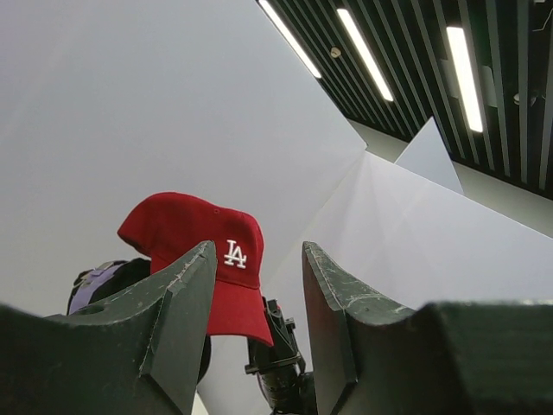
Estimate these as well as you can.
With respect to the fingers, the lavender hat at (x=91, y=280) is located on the left.
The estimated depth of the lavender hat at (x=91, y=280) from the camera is 47cm.
